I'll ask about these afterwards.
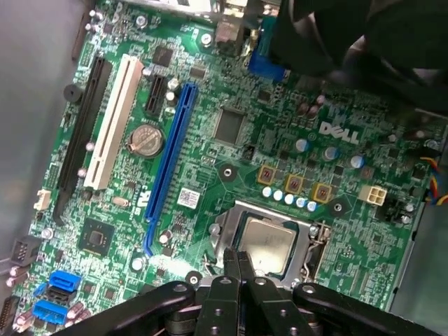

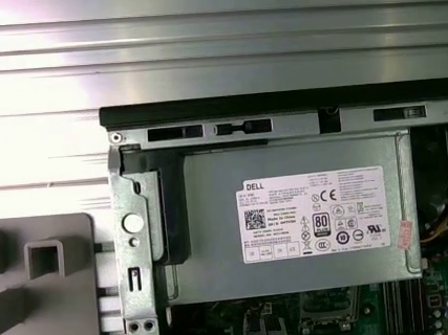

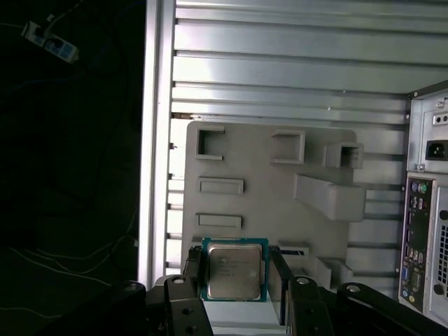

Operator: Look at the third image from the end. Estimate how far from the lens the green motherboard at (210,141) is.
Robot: About 7.3 inches
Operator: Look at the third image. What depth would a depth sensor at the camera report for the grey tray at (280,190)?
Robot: About 14.1 inches
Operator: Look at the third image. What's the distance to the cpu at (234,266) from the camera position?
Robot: About 6.1 inches
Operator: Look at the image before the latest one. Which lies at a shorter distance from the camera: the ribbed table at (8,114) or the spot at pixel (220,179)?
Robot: The spot at pixel (220,179)
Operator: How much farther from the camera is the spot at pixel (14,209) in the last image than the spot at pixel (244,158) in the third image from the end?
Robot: 40.7 inches
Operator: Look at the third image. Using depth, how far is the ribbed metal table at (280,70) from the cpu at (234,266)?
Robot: About 11.1 inches
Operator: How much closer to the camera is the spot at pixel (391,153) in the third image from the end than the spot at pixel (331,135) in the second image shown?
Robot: 1.3 inches
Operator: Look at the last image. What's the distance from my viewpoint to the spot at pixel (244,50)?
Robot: About 14.0 inches
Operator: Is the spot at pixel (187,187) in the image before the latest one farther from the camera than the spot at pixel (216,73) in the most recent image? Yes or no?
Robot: No
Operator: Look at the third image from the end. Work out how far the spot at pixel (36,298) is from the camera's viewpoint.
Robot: About 7.5 inches
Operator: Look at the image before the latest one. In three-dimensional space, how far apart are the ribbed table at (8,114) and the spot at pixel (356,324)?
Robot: About 14.1 inches
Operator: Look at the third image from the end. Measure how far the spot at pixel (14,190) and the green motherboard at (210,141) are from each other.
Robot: About 5.4 inches
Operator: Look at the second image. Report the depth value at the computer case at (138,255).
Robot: About 7.8 inches
